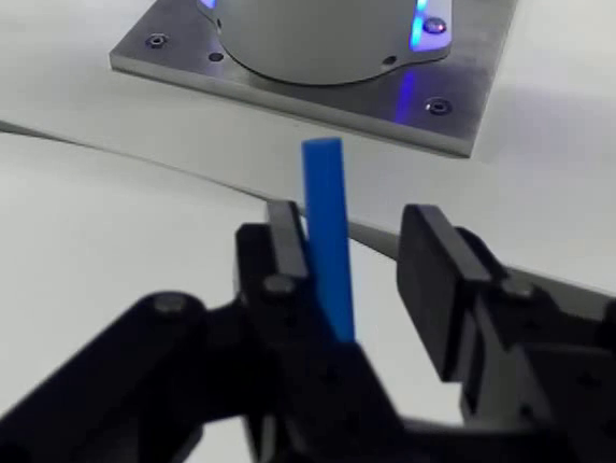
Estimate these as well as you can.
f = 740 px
The camera sees the surface at <500, 246> at a depth of 42.0 centimeters.
Of the surface at <284, 98> and the surface at <65, 279>, nearest the camera position is the surface at <65, 279>.
The surface at <538, 153> sits 47.0 centimeters from the camera.
From the lens, the surface at <199, 76> is about 49.1 centimeters away.
The depth of the surface at <214, 54> is 50.6 centimeters.
Measured from the camera, the surface at <20, 156> is 44.2 centimeters away.
